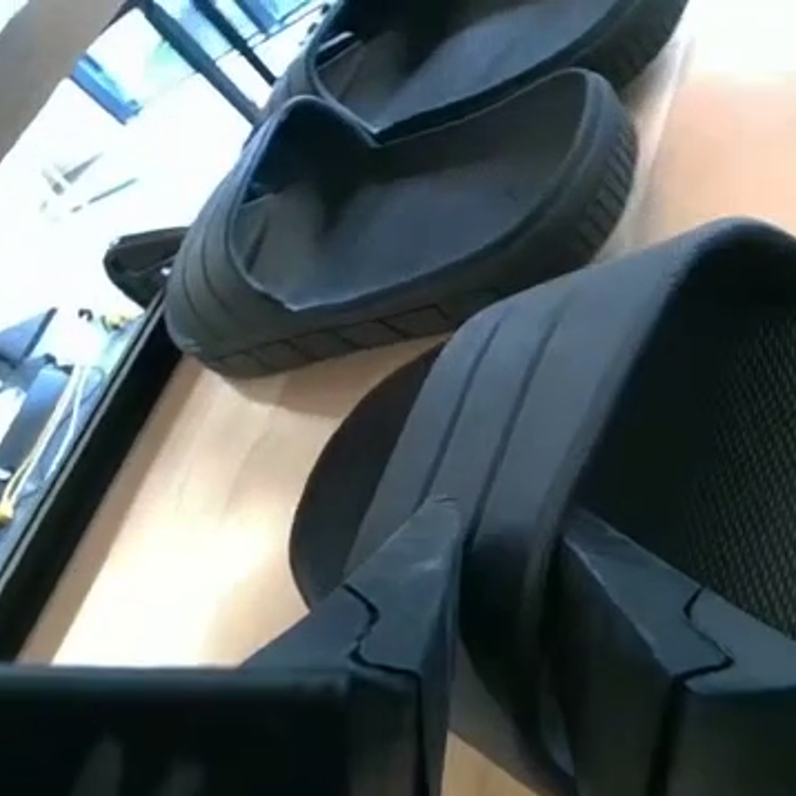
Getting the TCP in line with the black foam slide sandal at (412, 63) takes 2 centimetres left and 9 centimetres up.
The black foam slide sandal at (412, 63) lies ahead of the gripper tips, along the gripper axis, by 25 centimetres.
